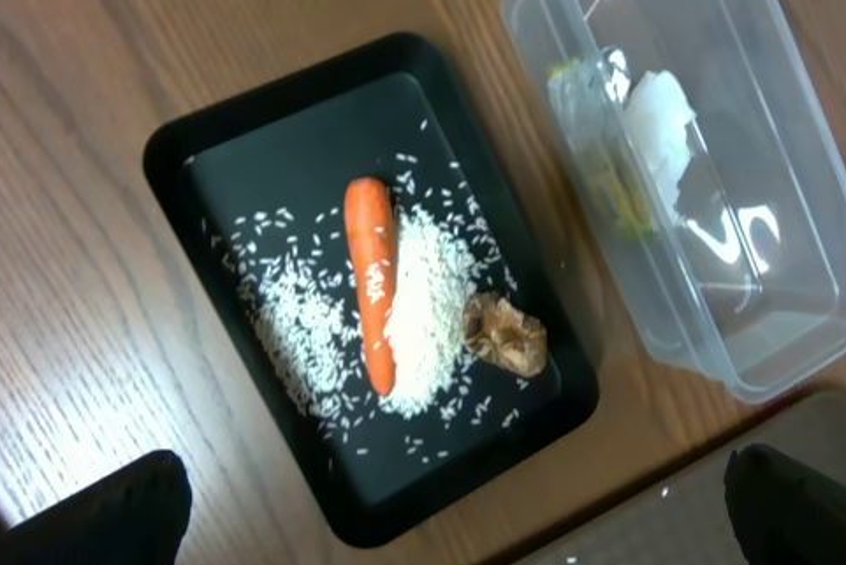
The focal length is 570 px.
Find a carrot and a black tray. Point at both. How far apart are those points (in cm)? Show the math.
Carrot: pixel (368, 210), depth: about 35.3 cm
Black tray: pixel (269, 152), depth: about 36.4 cm
Difference across the image: about 7.5 cm
Depth difference = 36.4 - 35.3 = 1.1 cm
Distance = sqrt(difference across the image^2 + depth difference^2) = sqrt(7.5^2 + 1.1^2) = 7.6 cm
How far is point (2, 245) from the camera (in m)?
0.329
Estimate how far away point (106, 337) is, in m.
0.340
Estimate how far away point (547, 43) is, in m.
0.363
